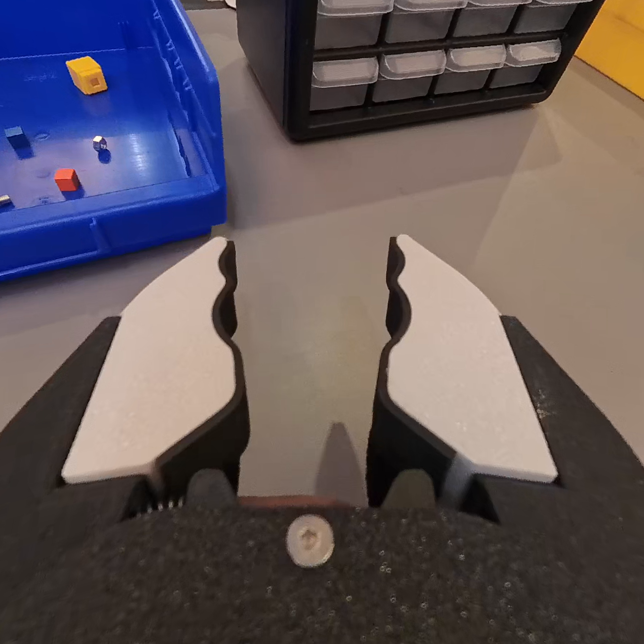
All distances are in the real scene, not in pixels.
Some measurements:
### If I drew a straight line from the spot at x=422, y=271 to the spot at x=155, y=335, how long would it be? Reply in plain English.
Roughly 6.8 centimeters in a straight line.

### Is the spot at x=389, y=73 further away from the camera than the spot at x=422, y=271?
yes

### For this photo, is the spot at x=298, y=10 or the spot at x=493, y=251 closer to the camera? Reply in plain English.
That would be the spot at x=298, y=10.

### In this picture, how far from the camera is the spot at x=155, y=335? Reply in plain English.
About 8.6 centimeters.

